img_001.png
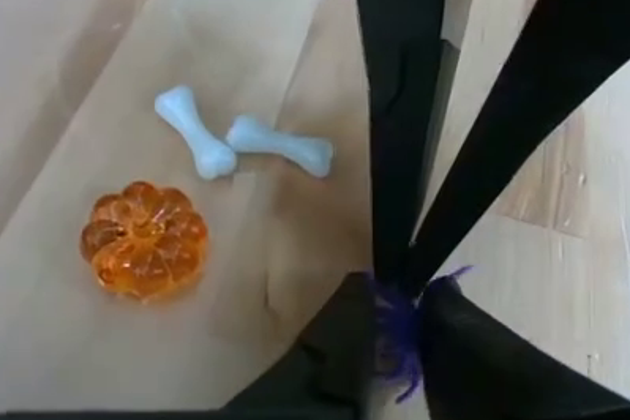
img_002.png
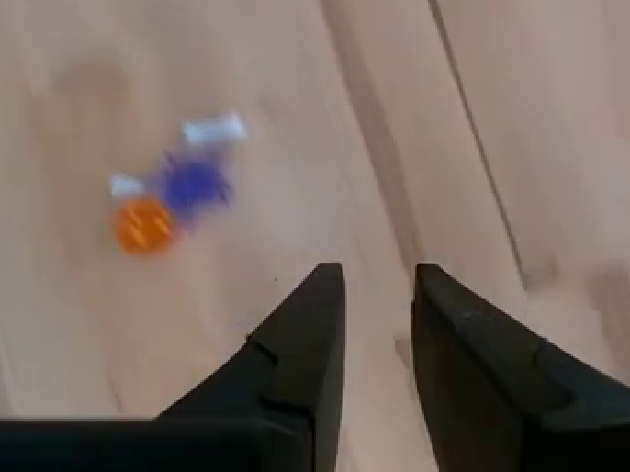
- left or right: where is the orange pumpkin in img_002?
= left
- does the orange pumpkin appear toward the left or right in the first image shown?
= left
